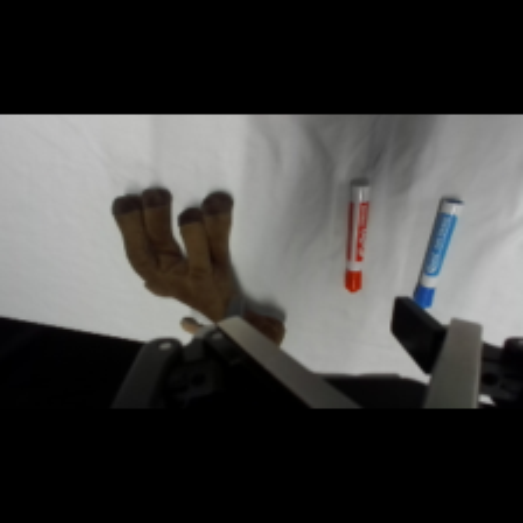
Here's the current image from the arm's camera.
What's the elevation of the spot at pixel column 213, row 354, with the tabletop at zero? 23.7 cm
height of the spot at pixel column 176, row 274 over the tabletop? 4.1 cm
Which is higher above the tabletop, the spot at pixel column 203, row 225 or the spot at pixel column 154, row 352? the spot at pixel column 154, row 352
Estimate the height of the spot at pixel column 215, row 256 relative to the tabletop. 2.2 cm
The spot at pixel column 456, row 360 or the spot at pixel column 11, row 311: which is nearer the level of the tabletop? the spot at pixel column 11, row 311
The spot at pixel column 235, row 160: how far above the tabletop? 0.0 cm
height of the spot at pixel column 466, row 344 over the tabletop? 23.1 cm
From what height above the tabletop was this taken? 31.6 cm
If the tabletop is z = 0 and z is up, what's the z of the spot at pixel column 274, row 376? 25.5 cm
